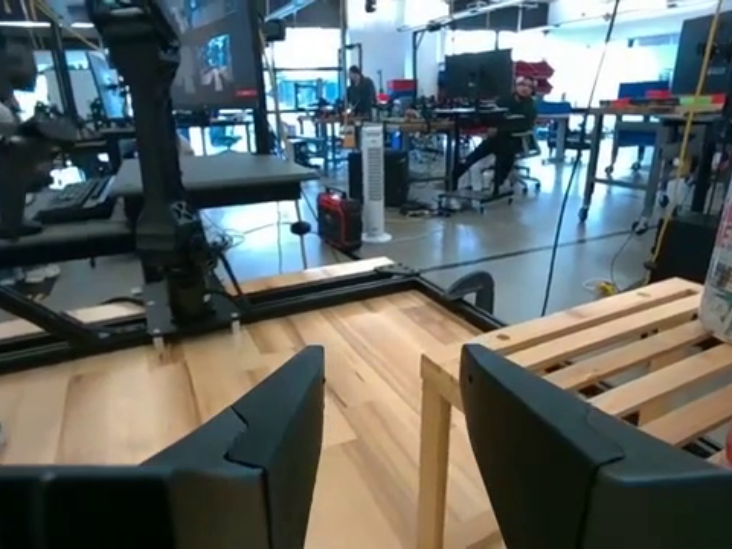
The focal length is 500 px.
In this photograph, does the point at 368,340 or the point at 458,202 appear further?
the point at 458,202

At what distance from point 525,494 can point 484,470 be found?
0.017m

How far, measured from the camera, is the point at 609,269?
3.183m

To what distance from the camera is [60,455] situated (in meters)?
0.459

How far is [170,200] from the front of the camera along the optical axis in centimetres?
64.0

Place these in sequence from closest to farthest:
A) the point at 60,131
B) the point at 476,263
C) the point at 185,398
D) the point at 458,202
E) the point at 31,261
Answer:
the point at 60,131, the point at 185,398, the point at 31,261, the point at 476,263, the point at 458,202

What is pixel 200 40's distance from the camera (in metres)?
1.131

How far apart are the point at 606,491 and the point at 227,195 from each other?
1.101 m

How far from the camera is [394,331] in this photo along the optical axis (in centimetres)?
70.1

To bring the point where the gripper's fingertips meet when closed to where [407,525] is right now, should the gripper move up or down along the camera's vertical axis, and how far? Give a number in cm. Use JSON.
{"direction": "down", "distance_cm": 17.6}

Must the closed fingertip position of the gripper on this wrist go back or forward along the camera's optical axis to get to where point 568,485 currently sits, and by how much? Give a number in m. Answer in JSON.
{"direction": "back", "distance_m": 0.045}

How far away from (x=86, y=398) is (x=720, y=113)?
3.181 m

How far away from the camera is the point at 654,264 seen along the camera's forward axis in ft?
7.599

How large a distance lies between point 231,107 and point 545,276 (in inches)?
97.47

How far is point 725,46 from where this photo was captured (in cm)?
252.4

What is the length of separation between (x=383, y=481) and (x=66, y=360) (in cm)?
46.1

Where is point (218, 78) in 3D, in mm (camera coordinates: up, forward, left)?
(445, 1107, 335)

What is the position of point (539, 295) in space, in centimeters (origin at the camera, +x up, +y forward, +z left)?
(-11.6, 281.9, -97.8)

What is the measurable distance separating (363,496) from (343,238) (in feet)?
11.149

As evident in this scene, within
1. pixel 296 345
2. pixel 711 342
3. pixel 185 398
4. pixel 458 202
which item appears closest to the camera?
pixel 711 342

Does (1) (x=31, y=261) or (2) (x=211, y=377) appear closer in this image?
(2) (x=211, y=377)

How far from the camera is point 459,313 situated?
0.741 m

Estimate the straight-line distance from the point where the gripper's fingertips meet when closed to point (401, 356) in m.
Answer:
0.534

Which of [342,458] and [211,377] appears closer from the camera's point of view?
[342,458]

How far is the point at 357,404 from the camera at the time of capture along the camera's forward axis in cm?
53.5

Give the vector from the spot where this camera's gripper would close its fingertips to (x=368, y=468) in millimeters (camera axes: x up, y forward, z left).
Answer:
(-156, 332, 6)

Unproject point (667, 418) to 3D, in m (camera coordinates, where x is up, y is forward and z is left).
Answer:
(-0.068, 0.236, -0.143)
